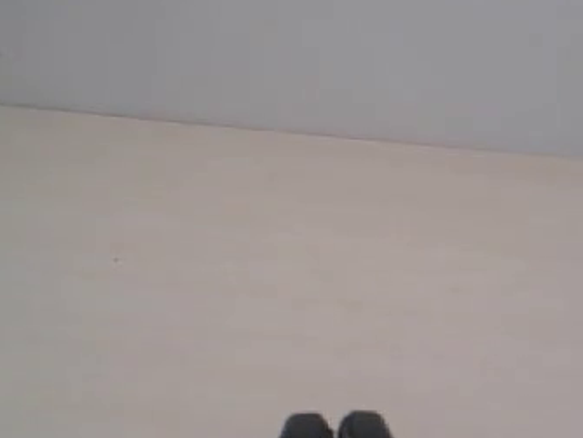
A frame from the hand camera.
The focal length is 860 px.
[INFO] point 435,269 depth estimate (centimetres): 51.6
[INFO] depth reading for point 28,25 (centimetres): 68.9
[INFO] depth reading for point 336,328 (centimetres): 46.2
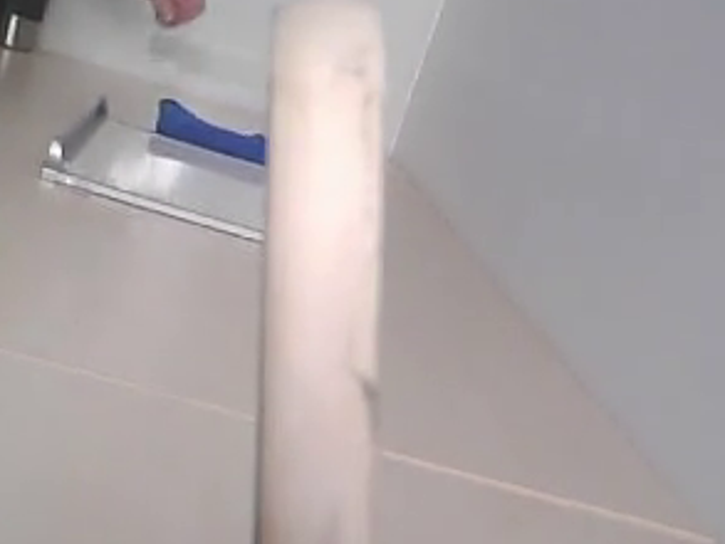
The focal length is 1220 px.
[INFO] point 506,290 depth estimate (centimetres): 120.9
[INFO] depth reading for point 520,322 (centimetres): 109.9
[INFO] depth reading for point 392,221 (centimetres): 139.6
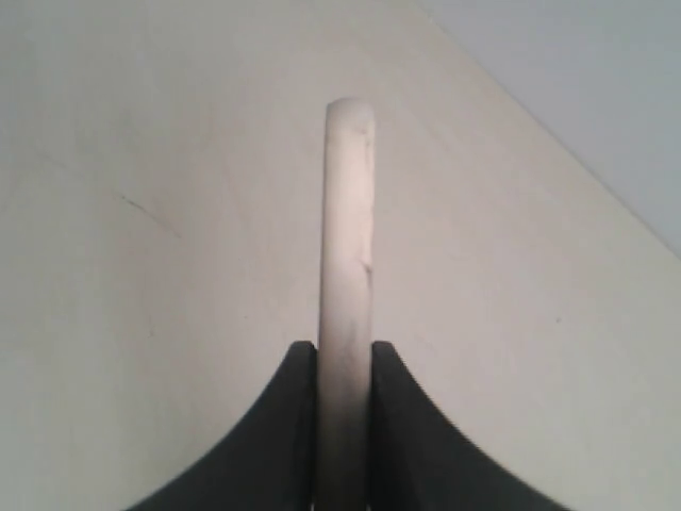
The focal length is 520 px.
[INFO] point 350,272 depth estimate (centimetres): 9.8
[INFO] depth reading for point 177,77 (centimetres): 49.3
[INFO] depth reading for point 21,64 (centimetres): 48.9
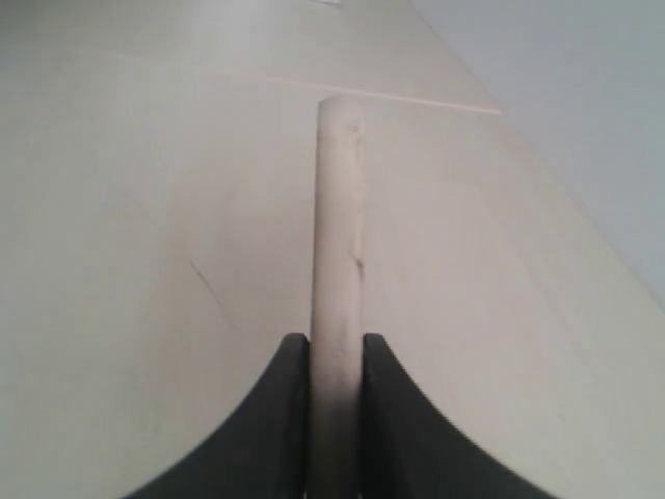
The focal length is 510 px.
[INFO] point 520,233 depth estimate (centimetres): 45.4
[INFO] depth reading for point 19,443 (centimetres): 23.0
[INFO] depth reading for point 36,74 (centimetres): 52.2
